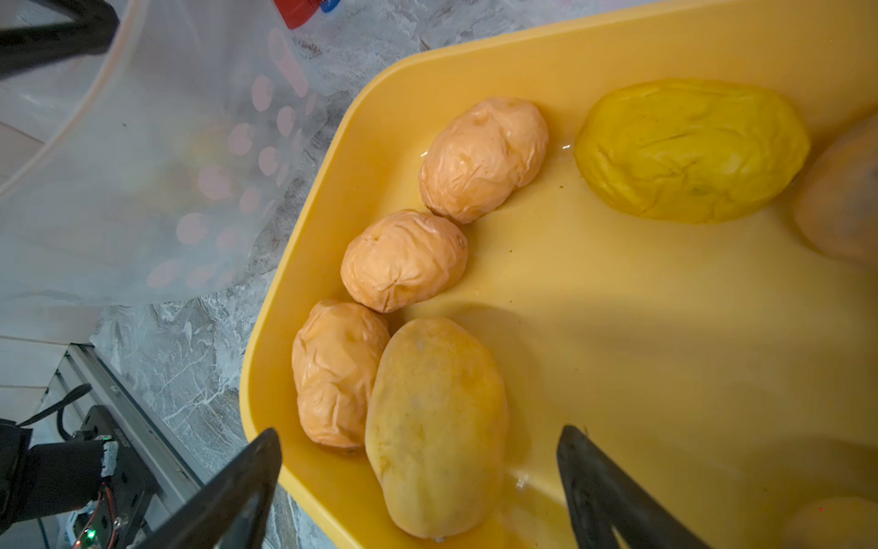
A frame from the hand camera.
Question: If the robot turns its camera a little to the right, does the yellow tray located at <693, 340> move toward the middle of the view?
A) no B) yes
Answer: B

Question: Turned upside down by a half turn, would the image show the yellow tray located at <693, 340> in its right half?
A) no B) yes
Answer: A

